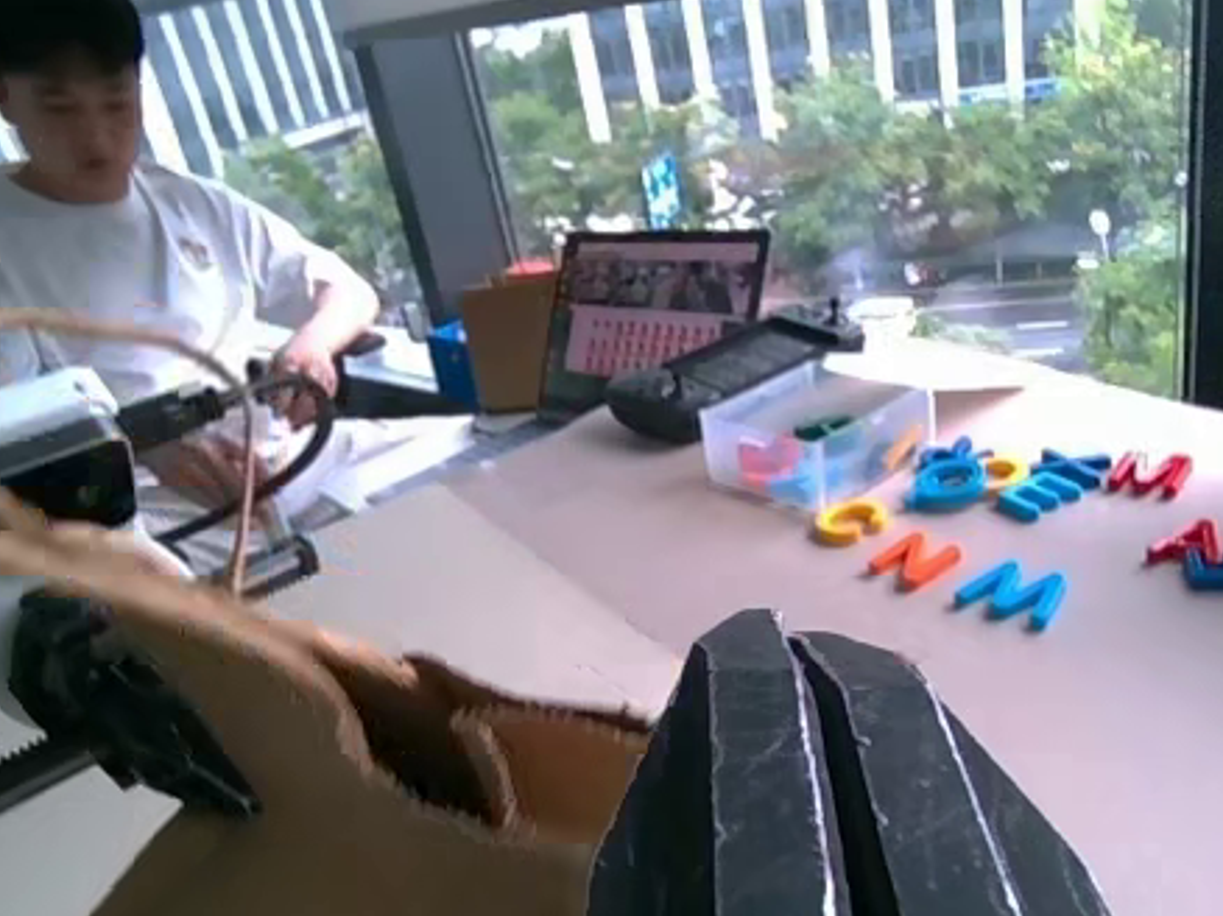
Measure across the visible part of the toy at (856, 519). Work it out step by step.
True span ≈ 4.4 cm
Edge pixels: (813, 534), (882, 511)
Apparent span = √((882 − 813)² + (534 − 511)²) = 73 px
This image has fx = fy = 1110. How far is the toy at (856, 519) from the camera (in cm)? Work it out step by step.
Depth = focal length × true span ÷ apparent span = 1110 × 4.4 ÷ 73 = 66.9 cm
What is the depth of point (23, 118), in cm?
99.5
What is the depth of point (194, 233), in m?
1.13
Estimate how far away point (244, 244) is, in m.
1.18
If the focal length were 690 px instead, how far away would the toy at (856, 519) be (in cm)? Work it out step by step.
Depth = focal length × true span ÷ apparent span = 690 × 4.4 ÷ 73 = 41.6 cm
